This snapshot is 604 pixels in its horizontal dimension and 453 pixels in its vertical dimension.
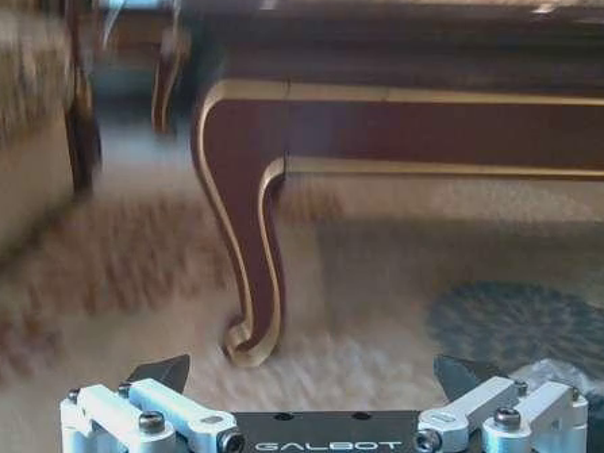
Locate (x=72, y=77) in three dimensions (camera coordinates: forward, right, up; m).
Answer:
(1.145, -0.499, 0.323)

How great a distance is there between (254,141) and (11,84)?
495mm

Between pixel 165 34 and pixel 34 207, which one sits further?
pixel 165 34

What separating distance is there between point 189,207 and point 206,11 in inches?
35.05

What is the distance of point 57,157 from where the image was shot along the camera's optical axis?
1233 millimetres

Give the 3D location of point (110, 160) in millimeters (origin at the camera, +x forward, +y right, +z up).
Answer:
(1810, -659, 227)

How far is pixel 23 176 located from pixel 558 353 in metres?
1.05

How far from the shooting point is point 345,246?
1.23 m

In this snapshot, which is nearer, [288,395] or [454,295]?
[288,395]

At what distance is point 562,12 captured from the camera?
60.5 centimetres

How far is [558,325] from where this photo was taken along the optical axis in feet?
3.11

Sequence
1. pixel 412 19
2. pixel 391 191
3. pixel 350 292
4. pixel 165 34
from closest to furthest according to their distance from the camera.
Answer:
1. pixel 412 19
2. pixel 350 292
3. pixel 391 191
4. pixel 165 34

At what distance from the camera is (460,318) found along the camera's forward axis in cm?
95.9

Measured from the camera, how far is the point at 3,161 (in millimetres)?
983

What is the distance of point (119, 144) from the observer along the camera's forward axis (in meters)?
2.03

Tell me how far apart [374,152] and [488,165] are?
0.496ft

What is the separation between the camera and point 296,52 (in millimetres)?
631

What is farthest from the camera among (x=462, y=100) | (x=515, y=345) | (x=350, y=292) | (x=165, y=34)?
(x=165, y=34)

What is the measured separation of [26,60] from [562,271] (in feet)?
3.74

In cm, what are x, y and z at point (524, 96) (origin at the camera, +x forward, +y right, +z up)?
(66.7, 27.4, 15.9)

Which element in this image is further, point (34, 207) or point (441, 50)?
point (34, 207)

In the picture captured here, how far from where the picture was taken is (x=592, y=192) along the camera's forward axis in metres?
1.67

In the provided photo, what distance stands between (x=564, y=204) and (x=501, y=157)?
3.255 feet
